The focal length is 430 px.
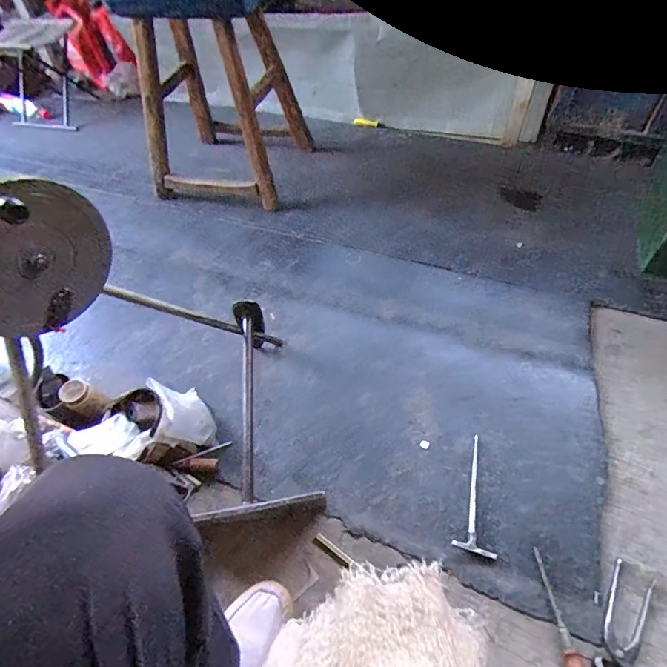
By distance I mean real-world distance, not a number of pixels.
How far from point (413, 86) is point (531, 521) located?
1.122 metres

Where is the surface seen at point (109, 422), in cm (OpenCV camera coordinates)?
(-37.0, 14.7, 70.6)

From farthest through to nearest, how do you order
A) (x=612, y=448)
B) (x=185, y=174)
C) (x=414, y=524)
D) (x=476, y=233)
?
(x=185, y=174)
(x=476, y=233)
(x=612, y=448)
(x=414, y=524)

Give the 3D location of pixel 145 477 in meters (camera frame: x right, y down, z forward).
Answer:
(-0.138, 0.106, 0.317)

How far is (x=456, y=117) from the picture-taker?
121.3 centimetres

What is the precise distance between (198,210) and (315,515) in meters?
0.832

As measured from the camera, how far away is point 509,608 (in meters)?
0.609

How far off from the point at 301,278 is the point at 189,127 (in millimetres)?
556

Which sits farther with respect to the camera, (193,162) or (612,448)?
(193,162)

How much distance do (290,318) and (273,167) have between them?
0.459 m

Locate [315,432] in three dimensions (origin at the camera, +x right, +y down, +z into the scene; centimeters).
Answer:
(-3.2, 17.6, 76.5)

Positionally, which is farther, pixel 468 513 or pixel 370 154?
pixel 370 154

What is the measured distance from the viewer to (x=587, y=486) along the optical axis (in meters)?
0.699

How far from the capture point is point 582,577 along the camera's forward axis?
2.070 ft

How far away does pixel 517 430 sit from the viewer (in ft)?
2.457

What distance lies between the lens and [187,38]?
0.989 meters

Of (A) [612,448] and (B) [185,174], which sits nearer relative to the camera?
(A) [612,448]

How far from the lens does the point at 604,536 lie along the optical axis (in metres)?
0.661

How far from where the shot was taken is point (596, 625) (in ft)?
1.953

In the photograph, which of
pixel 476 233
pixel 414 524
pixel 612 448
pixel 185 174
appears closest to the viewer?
pixel 414 524

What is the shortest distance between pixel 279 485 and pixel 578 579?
1.520 ft

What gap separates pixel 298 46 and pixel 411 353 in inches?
36.01

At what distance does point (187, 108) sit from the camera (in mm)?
1114
